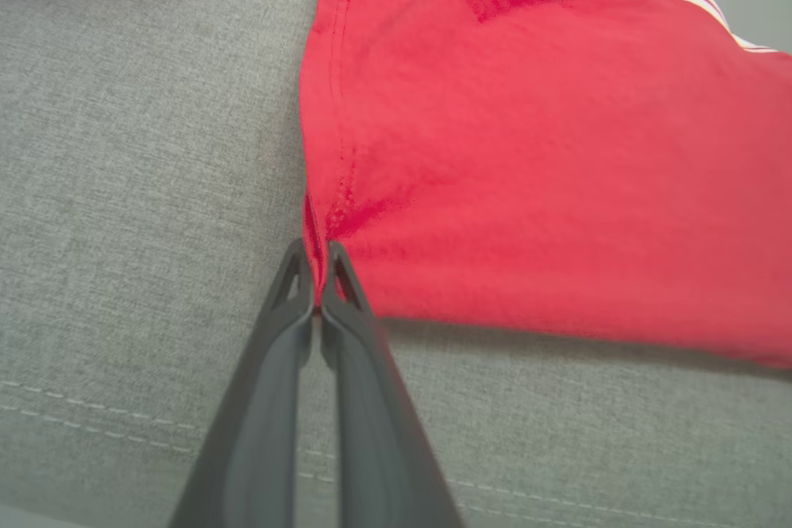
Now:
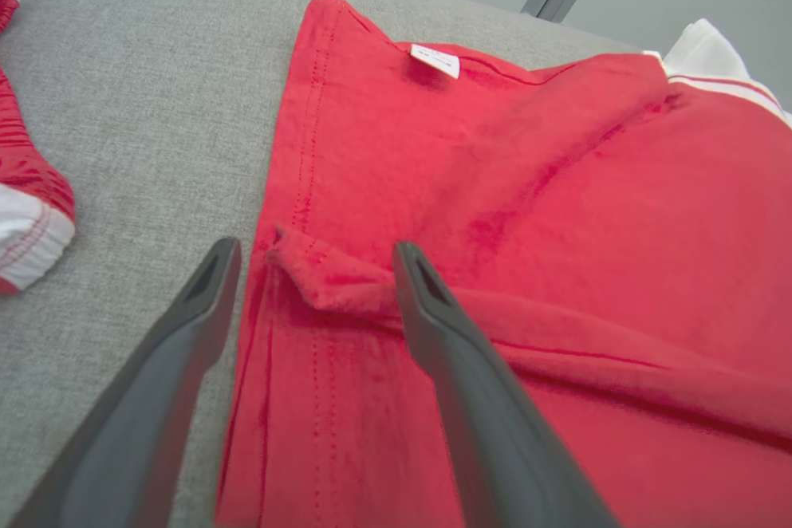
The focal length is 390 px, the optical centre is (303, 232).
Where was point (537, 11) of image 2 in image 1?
out of view
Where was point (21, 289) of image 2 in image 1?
out of view
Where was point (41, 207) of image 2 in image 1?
out of view
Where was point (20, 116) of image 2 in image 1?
out of view
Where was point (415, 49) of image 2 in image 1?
out of view
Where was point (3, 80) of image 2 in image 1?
out of view
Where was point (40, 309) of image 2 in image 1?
out of view
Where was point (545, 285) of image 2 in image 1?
[512, 44]
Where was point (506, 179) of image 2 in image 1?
out of view
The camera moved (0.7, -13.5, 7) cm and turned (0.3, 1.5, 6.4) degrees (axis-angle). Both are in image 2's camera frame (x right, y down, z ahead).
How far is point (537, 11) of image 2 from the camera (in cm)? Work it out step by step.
In image 1: out of view, so can't triangulate
Depth ≈ 61.7 cm
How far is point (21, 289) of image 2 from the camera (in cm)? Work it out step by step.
In image 1: out of view, so can't triangulate
Depth ≈ 11.1 cm
